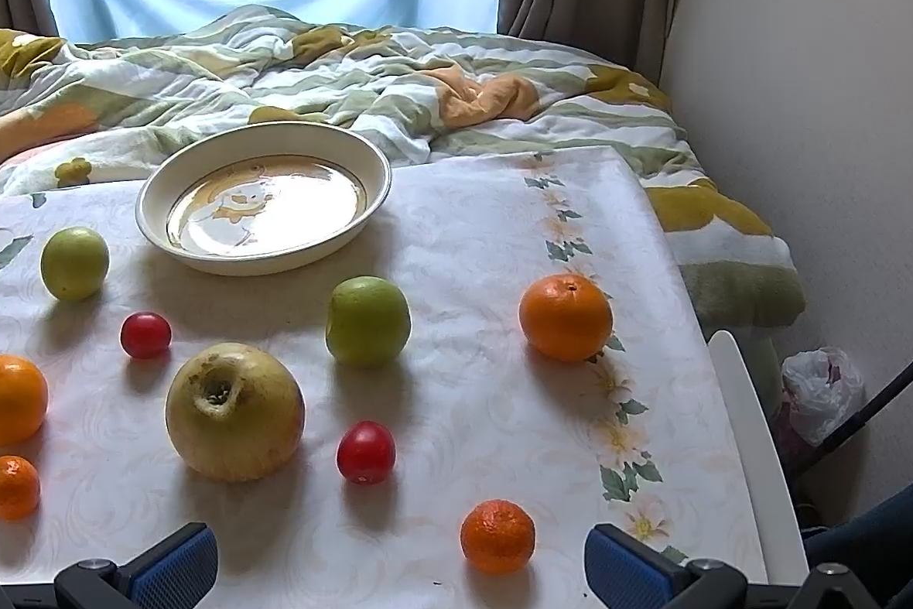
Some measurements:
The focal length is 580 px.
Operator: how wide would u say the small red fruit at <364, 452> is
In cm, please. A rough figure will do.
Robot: The small red fruit at <364, 452> has a width of 3 cm.
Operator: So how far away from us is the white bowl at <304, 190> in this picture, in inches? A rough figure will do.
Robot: From the lens, the white bowl at <304, 190> is about 18 in away.
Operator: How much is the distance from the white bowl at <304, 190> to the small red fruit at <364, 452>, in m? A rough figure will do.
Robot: A string stretched from the white bowl at <304, 190> to the small red fruit at <364, 452> would measure 0.26 m.
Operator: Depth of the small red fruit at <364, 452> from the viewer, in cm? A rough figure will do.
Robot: Relative to the camera, the small red fruit at <364, 452> sits at a depth of 29 cm.
